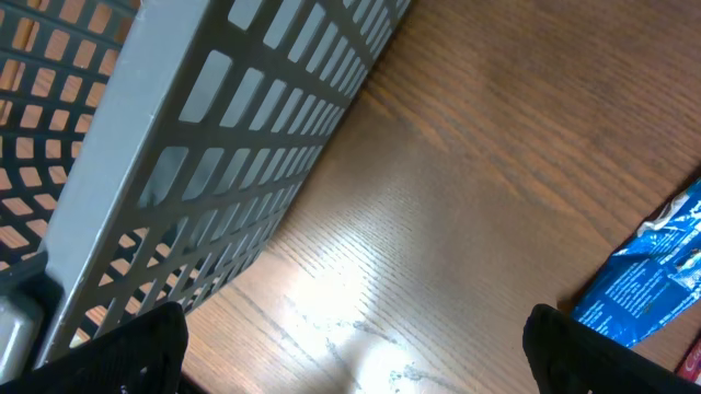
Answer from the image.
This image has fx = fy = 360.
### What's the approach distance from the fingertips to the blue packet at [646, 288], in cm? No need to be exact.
Approx. 14 cm.

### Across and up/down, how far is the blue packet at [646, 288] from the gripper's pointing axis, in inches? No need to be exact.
Shift 9 in right and 4 in down.

